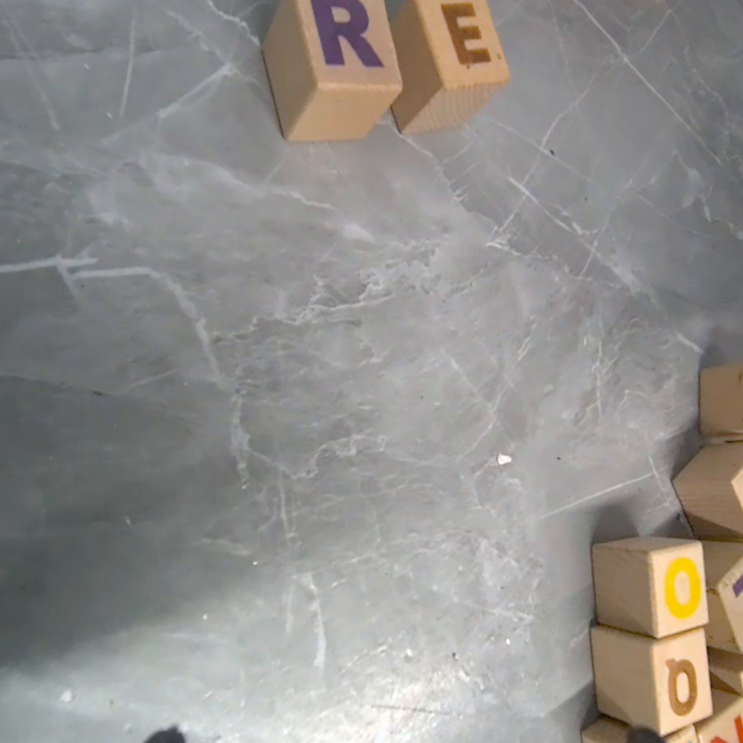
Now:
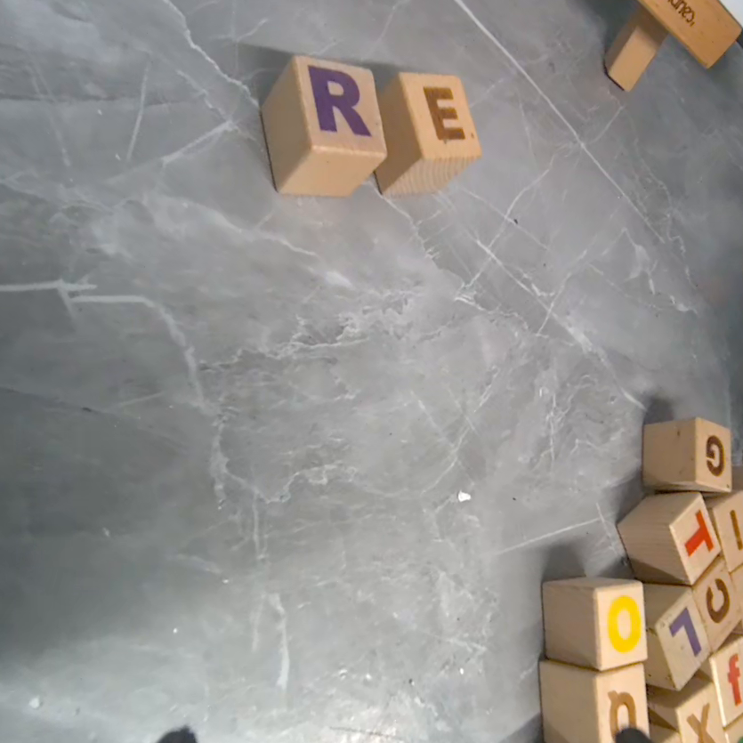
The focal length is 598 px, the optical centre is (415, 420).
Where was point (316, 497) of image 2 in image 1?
[345, 470]
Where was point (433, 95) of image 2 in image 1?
[453, 13]
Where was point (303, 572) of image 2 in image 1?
[336, 549]
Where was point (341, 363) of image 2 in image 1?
[365, 324]
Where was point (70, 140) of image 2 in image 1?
[57, 100]
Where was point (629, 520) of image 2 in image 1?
[686, 474]
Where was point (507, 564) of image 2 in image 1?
[553, 528]
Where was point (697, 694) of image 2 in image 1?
out of view
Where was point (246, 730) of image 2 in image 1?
[285, 712]
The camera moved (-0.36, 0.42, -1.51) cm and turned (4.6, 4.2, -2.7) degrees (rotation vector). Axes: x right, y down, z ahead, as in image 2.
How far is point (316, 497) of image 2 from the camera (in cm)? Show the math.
Same point in image 1: (345, 470)
Lens distortion: small
With the camera's turn undone = (345, 470) rotated by (-4.6, -4.2, 2.7) degrees = (296, 515)
Shift in x = 296 - 316 = -20 px
Pixels from centre = 296 - 415 = -119 px
Depth = (focal length · move right - pixels from centre · move ahead) / shift = (598 · (-0.36) - (-119) · (-1.51)) / (-20) = (-215.28 - 179.69) / (-20) = -394.97 / (-20) = 19.7 cm
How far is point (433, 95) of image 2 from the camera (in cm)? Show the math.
Same point in image 1: (453, 13)
Lens distortion: small, but non-square pixels can throw off triangulation
Estimated depth ≈ 21.5 cm
